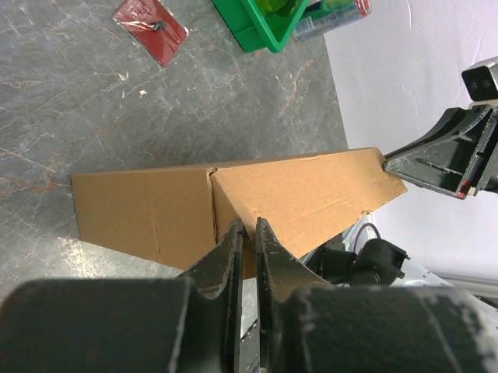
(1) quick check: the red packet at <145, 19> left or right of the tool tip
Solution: left
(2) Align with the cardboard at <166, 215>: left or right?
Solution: left
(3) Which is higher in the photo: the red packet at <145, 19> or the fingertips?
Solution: the red packet at <145, 19>
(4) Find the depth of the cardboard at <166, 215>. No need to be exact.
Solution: about 0.18 meters
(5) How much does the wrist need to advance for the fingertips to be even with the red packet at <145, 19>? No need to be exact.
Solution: about 0.27 meters
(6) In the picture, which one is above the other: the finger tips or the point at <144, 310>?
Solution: the finger tips
